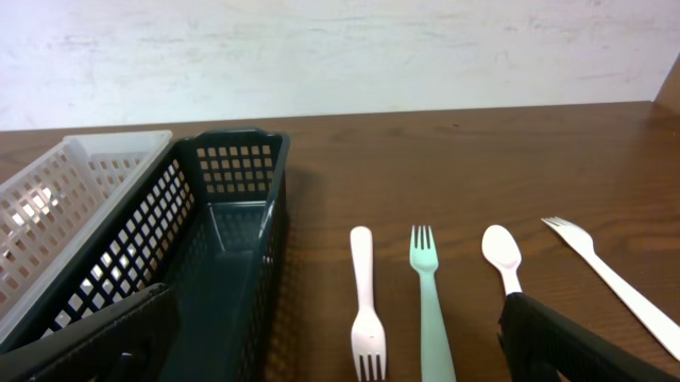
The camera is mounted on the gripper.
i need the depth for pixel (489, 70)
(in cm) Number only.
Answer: 56.7
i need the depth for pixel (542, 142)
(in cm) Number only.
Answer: 49.6
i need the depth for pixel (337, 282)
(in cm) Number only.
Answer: 30.7
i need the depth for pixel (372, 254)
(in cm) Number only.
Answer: 33.2
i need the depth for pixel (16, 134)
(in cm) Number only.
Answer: 61.2
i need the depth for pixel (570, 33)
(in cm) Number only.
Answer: 53.5
